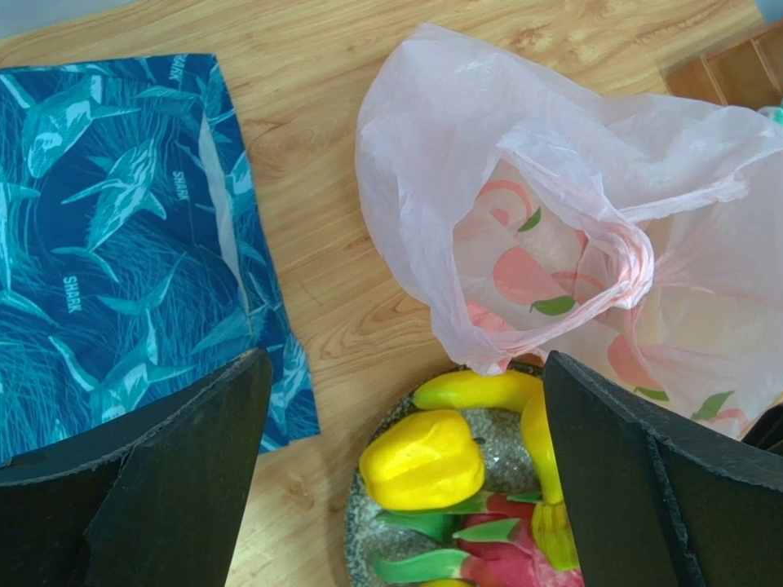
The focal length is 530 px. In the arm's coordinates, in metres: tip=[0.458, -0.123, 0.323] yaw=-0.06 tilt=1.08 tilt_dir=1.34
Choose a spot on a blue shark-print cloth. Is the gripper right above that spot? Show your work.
Blue shark-print cloth: pixel (81, 284)
Going straight down, the gripper lands at: (297, 383)
Error right in the picture ~ -0.156 m
Error up in the picture ~ 0.065 m
Picture right, in the arm's axes = (cos(yaw), sin(yaw)) = (cos(-0.06), sin(-0.06)) = (0.998, -0.060)
Picture up, in the arm's axes = (-sin(yaw), cos(yaw)) = (0.060, 0.998)
Move = error right * picture right + error up * picture up = -0.156 * (0.998, -0.060) + 0.065 * (0.060, 0.998) = (-0.152, 0.074) m
Goal = tip + move = (0.458, -0.123) + (-0.152, 0.074) = (0.306, -0.049) m
Length of the move = sqrt((-0.152)**2 + 0.074**2) = 0.169 m
Lined up (within 0.02 m)? 0.169 >= 0.02, so no
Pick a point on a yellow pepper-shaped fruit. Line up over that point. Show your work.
Yellow pepper-shaped fruit: pixel (422, 465)
Going straight down, the gripper lands at: (297, 383)
Error right in the picture ~ 0.087 m
Error up in the picture ~ -0.060 m
Picture right, in the arm's axes = (cos(yaw), sin(yaw)) = (cos(-0.06), sin(-0.06)) = (0.998, -0.060)
Picture up, in the arm's axes = (-sin(yaw), cos(yaw)) = (0.060, 0.998)
Move = error right * picture right + error up * picture up = 0.087 * (0.998, -0.060) + (-0.060) * (0.060, 0.998) = (0.083, -0.065) m
Goal = tip + move = (0.458, -0.123) + (0.083, -0.065) = (0.541, -0.188) m
Length of the move = sqrt(0.083**2 + (-0.065)**2) = 0.105 m
Already lined up (within 0.02 m)? 0.105 >= 0.02, so no
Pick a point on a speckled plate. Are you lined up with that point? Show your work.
Speckled plate: pixel (371, 536)
Going straight down, the gripper lands at: (297, 383)
Error right in the picture ~ 0.066 m
Error up in the picture ~ -0.123 m
Picture right, in the arm's axes = (cos(yaw), sin(yaw)) = (cos(-0.06), sin(-0.06)) = (0.998, -0.060)
Picture up, in the arm's axes = (-sin(yaw), cos(yaw)) = (0.060, 0.998)
Move = error right * picture right + error up * picture up = 0.066 * (0.998, -0.060) + (-0.123) * (0.060, 0.998) = (0.058, -0.127) m
Goal = tip + move = (0.458, -0.123) + (0.058, -0.127) = (0.516, -0.250) m
Length of the move = sqrt(0.058**2 + (-0.127)**2) = 0.140 m
Lined up (within 0.02 m)? 0.140 >= 0.02, so no
